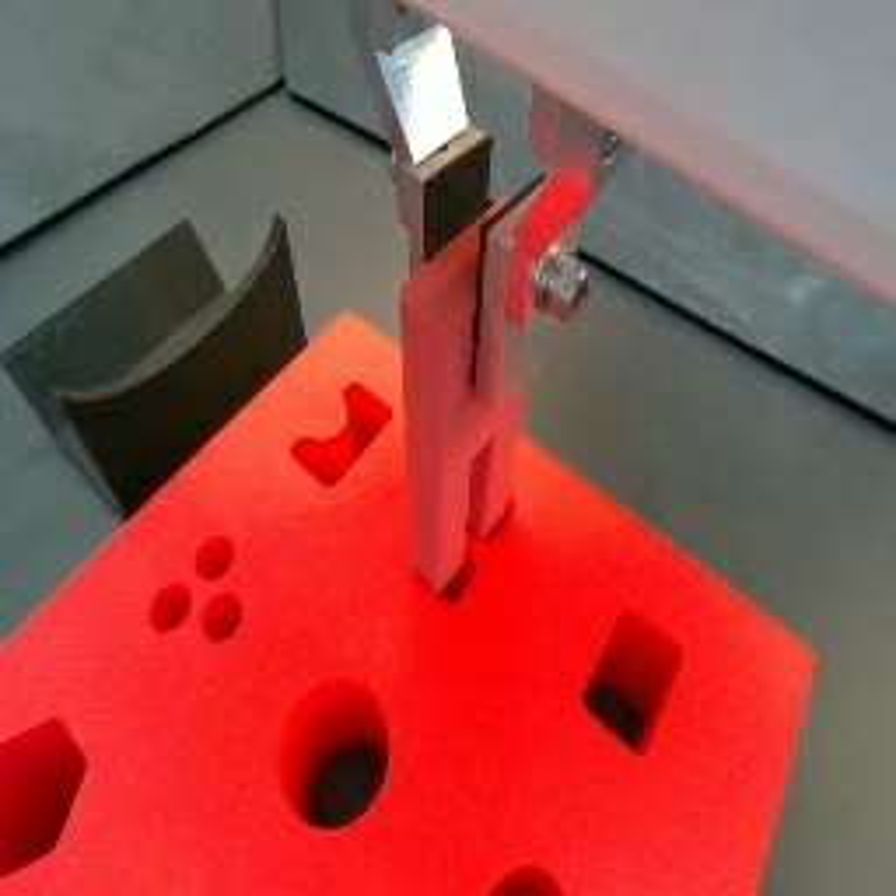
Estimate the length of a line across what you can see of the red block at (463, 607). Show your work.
Physical size ≈ 25.5 cm
Endpoints: (47, 607), (750, 607)
Size in pixels = 750 - 47 = 703 px
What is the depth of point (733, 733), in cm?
17.6
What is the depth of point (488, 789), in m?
0.168
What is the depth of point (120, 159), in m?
0.429
